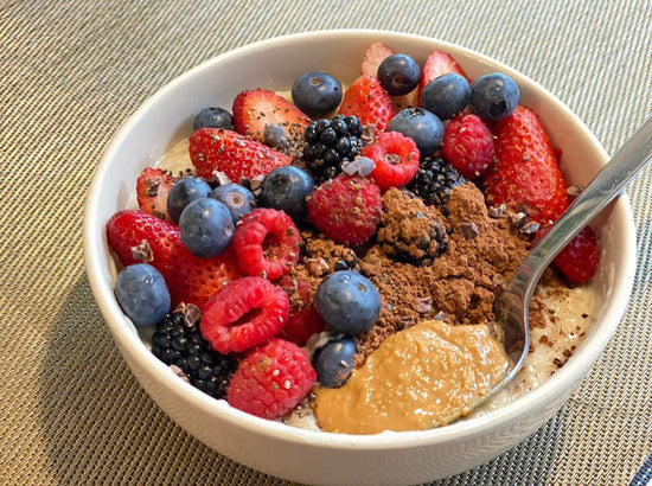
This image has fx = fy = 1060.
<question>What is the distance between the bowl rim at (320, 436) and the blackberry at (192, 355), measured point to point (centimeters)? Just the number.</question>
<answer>4.8</answer>
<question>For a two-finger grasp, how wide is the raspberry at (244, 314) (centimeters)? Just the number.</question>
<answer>1.8</answer>
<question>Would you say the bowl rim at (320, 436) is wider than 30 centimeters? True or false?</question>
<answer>False</answer>
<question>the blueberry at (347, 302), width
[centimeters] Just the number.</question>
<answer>1.9</answer>
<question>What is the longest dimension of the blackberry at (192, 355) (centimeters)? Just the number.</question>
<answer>2.6</answer>
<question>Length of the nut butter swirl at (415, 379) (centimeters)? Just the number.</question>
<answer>5.5</answer>
